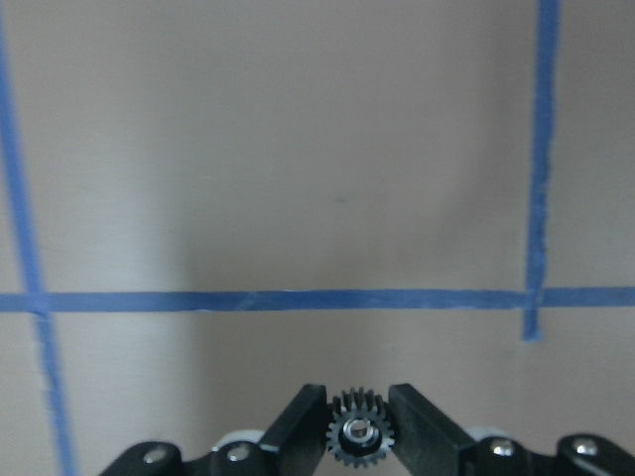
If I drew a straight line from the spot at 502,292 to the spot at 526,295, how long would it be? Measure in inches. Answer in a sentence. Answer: The 3D distance between the spot at 502,292 and the spot at 526,295 comes to 0.5 inches.
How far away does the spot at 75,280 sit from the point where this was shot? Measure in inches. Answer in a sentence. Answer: In this image, the depth of the spot at 75,280 is roughly 9.8 inches.
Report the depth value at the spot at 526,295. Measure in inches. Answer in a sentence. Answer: Measured from the camera, the spot at 526,295 is 9.7 inches away.
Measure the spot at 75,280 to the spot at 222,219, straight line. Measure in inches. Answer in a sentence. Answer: Going straight from the spot at 75,280 to the spot at 222,219 covers 3.5 inches.
